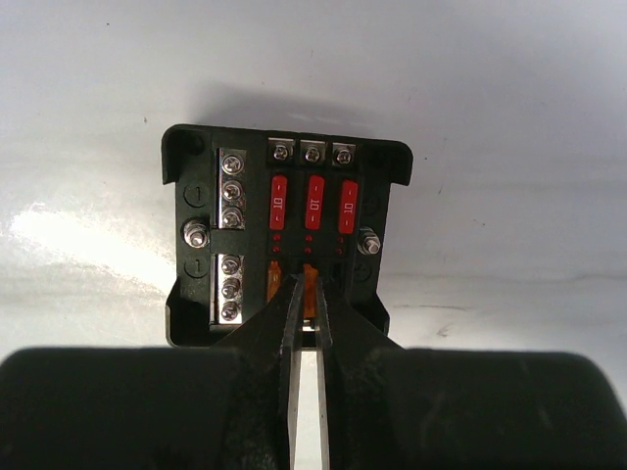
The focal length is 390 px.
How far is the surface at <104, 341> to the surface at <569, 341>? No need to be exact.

244 millimeters.

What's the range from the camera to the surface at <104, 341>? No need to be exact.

177 millimeters.

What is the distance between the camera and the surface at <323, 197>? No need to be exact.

138 millimeters.

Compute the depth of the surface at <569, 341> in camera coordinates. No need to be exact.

214 millimeters.

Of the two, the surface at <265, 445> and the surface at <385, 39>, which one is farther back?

The surface at <385, 39>.

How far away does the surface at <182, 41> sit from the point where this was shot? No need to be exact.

146 millimeters.

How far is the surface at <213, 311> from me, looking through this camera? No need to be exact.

148 millimeters.

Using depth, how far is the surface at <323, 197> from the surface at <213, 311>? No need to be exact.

61 millimeters.

